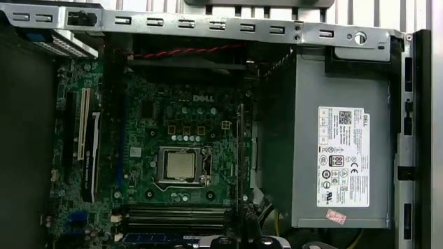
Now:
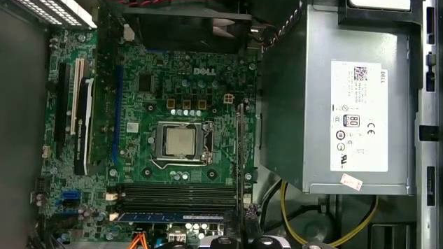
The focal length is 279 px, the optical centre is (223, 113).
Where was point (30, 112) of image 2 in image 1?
[40, 139]
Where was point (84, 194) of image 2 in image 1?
[90, 214]
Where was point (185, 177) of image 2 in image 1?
[185, 198]
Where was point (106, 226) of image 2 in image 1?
[111, 245]
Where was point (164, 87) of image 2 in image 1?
[165, 114]
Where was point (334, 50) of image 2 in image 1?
[320, 96]
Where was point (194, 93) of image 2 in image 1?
[193, 119]
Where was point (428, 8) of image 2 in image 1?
[407, 58]
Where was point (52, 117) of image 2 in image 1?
[59, 142]
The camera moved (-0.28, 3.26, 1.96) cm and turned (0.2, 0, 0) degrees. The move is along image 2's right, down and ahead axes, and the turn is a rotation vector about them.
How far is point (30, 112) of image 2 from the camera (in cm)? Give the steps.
Same point in image 1: (40, 139)
Lens distortion: small
With the camera's turn undone = (40, 139) rotated by (-0.2, 0, 0) degrees = (40, 140)
Shift in y = 140 - 112 = 28 px
Pixels from centre = 140 - 113 = 27 px
Depth = (focal length * move down - pixels from centre * move ahead) / shift = (279 * 3.26 - 27 * 1.96) / 28 = (909.54 - 52.92) / 28 = 856.62 / 28 = 30.6 cm
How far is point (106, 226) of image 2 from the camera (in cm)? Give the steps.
Same point in image 1: (111, 245)
Lens distortion: small
With the camera's turn undone = (111, 245) rotated by (-0.2, 0, 0) degrees = (111, 246)
Shift in y = 246 - 226 = 20 px
Pixels from centre = 246 - 113 = 133 px
Depth = (focal length * move down - pixels from centre * move ahead) / shift = (279 * 3.26 - 133 * 1.96) / 20 = (909.54 - 260.68) / 20 = 648.86 / 20 = 32.4 cm
